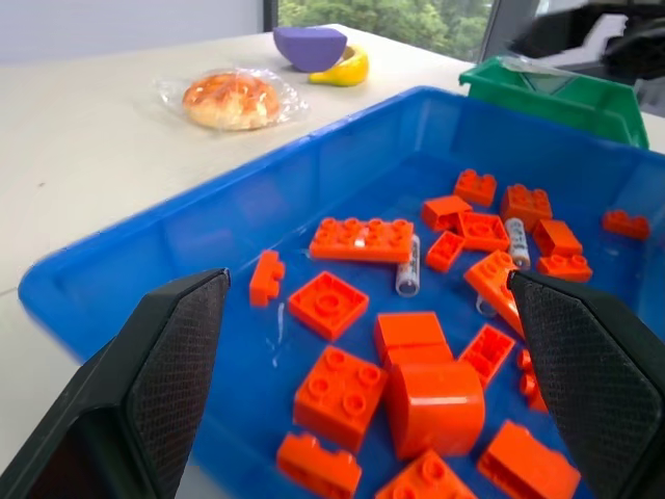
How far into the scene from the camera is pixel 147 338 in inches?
2.60

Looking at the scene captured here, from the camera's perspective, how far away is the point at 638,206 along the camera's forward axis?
1.036 ft

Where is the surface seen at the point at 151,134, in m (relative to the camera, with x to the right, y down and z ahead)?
(-0.175, -0.115, 0.386)

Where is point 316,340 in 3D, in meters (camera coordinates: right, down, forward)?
(-0.010, 0.044, 0.211)

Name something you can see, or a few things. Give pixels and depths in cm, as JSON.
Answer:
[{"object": "long brick", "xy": [362, 241], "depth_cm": 25.5}]

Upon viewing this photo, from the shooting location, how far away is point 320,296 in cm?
22.1

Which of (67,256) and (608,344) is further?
(67,256)

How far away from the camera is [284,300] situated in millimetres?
230

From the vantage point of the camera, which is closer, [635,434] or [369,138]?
[635,434]

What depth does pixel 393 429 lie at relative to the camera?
0.171 meters

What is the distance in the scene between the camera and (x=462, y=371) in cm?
16.5

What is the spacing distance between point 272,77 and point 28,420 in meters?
0.381

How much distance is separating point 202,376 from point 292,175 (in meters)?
0.184

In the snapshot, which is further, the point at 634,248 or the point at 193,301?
the point at 634,248

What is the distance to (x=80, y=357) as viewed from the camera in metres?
0.131

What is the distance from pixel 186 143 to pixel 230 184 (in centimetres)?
20.1

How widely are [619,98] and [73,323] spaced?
1.598 feet

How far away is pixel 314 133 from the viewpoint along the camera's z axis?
0.264 metres
